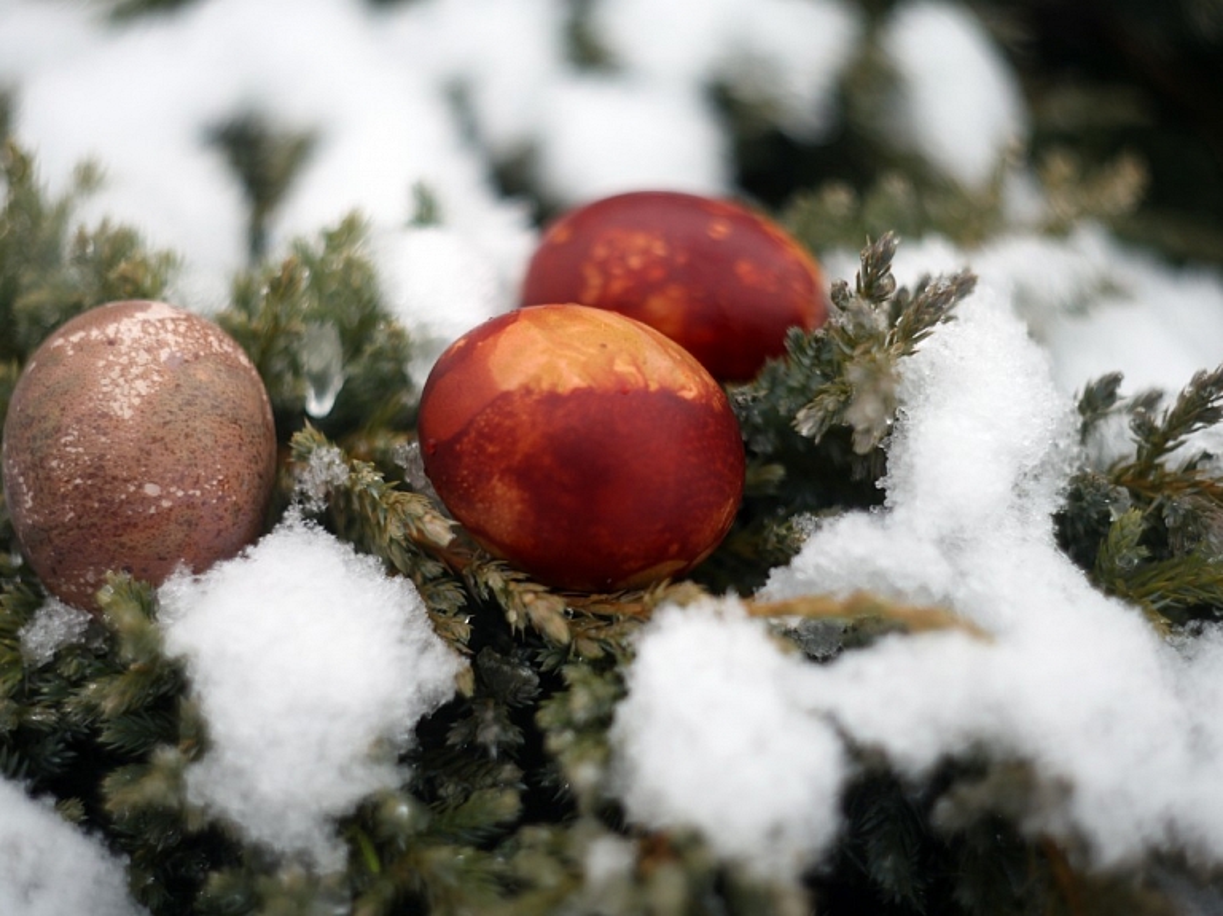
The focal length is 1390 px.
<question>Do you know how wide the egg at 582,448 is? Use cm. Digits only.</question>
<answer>4.4</answer>
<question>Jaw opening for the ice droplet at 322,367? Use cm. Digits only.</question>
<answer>0.8</answer>
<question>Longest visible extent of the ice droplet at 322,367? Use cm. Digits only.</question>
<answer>1.8</answer>
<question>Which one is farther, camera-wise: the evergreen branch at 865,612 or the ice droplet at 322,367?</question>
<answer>ice droplet</answer>
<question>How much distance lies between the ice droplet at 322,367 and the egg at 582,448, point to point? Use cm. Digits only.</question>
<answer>6.4</answer>
